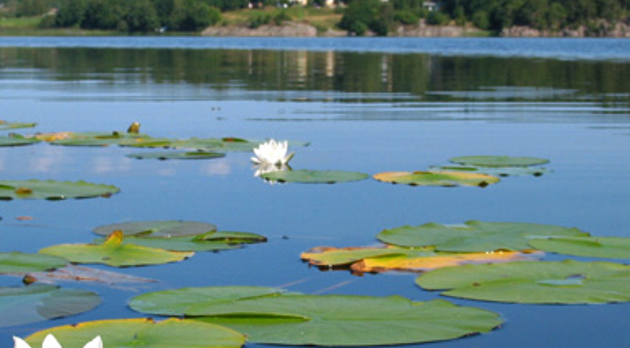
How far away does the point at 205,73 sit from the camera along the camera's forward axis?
25763 mm

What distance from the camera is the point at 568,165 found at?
311 inches

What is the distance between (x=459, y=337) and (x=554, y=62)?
3409cm

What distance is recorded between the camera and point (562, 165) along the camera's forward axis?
25.9 ft

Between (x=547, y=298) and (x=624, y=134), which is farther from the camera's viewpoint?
(x=624, y=134)

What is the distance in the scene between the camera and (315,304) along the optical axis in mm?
3401

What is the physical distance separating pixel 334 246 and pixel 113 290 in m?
1.30

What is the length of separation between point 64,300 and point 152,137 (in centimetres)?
640

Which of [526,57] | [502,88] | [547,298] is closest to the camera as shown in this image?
[547,298]

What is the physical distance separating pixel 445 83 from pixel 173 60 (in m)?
17.7

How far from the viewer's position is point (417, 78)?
77.6 ft

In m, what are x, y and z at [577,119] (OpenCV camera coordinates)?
(3.20, -0.66, 12.04)

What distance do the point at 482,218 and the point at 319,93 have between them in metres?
12.3

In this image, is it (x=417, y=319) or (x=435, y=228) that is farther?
(x=435, y=228)

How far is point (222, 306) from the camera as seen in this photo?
333 centimetres

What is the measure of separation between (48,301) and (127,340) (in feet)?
2.25

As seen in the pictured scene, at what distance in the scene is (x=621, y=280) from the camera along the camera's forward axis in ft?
12.6

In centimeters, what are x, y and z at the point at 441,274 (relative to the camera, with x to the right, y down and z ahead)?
(52, 41, 395)

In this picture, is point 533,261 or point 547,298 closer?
point 547,298

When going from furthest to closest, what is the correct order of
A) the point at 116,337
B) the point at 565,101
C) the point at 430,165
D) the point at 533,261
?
the point at 565,101 → the point at 430,165 → the point at 533,261 → the point at 116,337

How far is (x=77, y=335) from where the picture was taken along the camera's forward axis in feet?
9.71

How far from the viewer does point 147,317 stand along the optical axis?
3.30 meters

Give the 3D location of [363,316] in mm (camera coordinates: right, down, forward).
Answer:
(165, 482, 3269)
